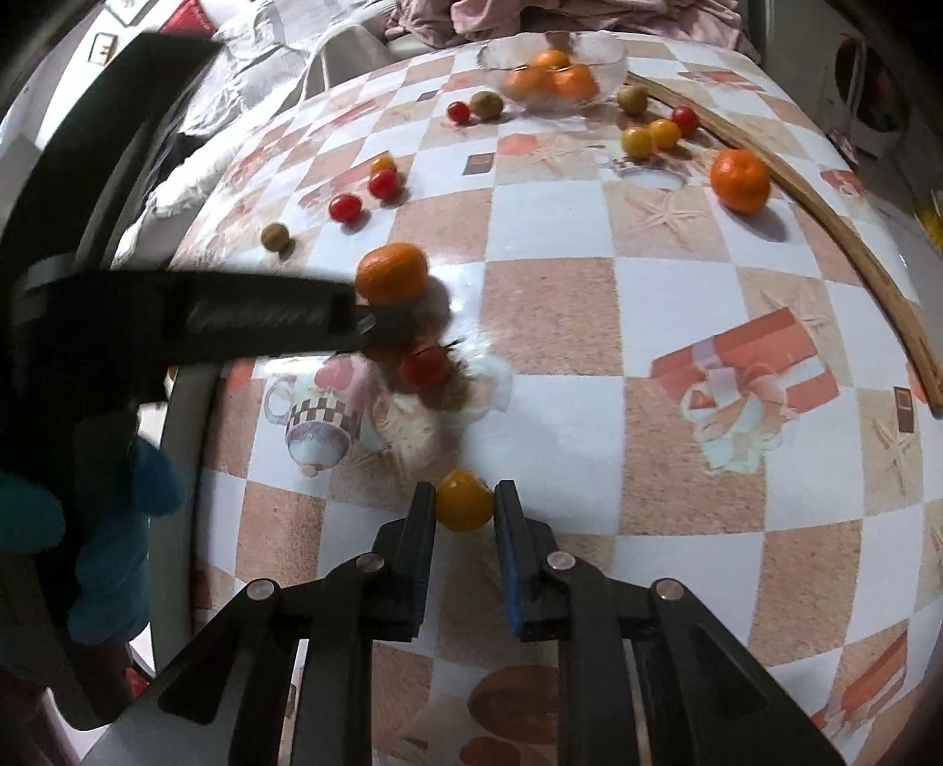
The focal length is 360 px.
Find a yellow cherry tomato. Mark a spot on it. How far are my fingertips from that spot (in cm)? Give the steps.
Where the fingertips would meet: at (466, 502), depth ≈ 12.9 cm
Yellow cherry tomato: at (463, 498), depth ≈ 11.2 cm
Ahead = object depth − fingertip depth = 11.2 − 12.9 = -1.7 cm
Right of the fingertips ≈ -0.1 cm
Down from the fingertips ≈ -0.6 cm
Total distance = √(ahead² + right² + down²) = √((-1.7)² + (-0.1)² + (-0.6)²) = 1.8 cm
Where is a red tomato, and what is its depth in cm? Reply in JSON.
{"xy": [345, 208], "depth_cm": 21.3}
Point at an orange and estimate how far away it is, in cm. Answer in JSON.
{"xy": [391, 272], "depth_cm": 15.7}
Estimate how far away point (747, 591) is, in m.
0.10
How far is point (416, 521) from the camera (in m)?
0.10
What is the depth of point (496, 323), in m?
0.17
